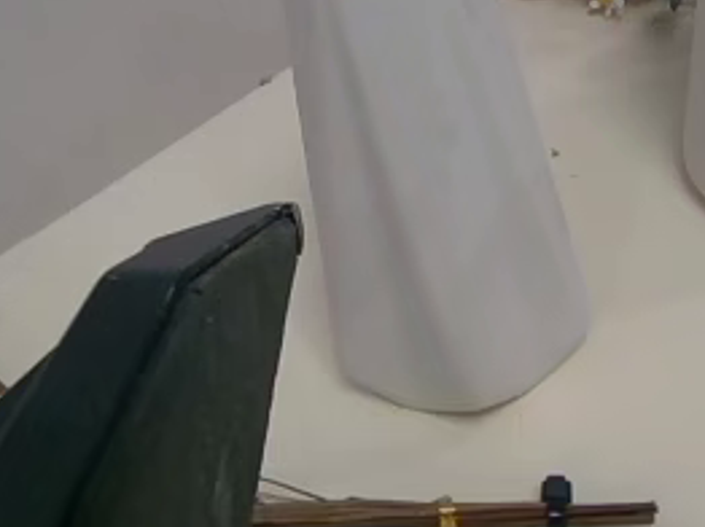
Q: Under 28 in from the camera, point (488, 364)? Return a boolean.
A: true
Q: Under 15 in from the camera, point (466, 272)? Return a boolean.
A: true
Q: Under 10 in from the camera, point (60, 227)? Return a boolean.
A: false
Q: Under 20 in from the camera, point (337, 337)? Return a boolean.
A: true
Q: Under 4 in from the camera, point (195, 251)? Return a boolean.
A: true
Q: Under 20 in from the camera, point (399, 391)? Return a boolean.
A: true
